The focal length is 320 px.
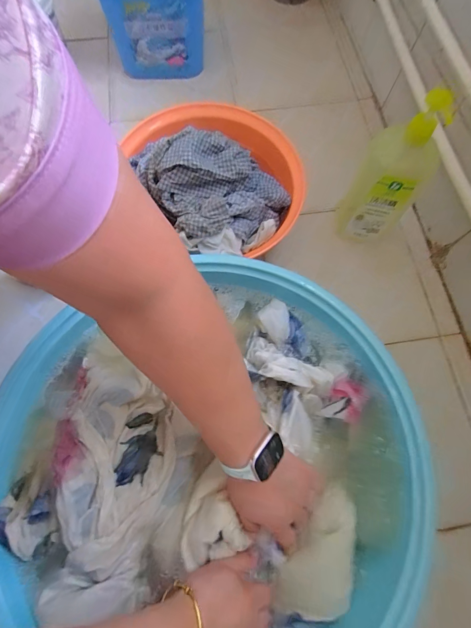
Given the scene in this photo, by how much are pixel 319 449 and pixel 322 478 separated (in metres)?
0.034

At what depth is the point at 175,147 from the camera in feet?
1.582

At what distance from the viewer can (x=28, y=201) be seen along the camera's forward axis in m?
0.137

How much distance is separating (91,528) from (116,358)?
7.88 inches

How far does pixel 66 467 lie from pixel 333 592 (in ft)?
1.136

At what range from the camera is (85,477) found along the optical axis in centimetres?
37.6

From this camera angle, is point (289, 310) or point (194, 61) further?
point (194, 61)

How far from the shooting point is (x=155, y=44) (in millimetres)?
693

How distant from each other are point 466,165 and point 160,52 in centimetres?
67.3

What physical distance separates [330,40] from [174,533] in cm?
115.5

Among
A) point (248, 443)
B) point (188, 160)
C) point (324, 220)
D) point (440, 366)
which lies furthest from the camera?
point (324, 220)

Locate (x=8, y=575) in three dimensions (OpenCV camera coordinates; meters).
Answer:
(-0.239, 0.276, 0.334)

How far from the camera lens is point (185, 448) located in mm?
390

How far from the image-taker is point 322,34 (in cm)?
85.6

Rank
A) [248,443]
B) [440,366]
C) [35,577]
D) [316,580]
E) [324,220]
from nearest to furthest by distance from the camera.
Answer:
[248,443], [35,577], [316,580], [440,366], [324,220]

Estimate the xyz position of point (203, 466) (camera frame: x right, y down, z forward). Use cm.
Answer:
(-4.1, 19.4, 40.4)

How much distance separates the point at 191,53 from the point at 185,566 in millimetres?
962

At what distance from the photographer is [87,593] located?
339 millimetres

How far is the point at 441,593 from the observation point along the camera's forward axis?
0.480 metres

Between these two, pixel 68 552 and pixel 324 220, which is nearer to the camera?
pixel 68 552

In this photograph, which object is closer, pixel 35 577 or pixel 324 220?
pixel 35 577

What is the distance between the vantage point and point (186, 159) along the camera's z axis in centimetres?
46.2

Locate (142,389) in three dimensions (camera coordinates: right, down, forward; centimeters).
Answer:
(-12.3, 10.0, 41.8)
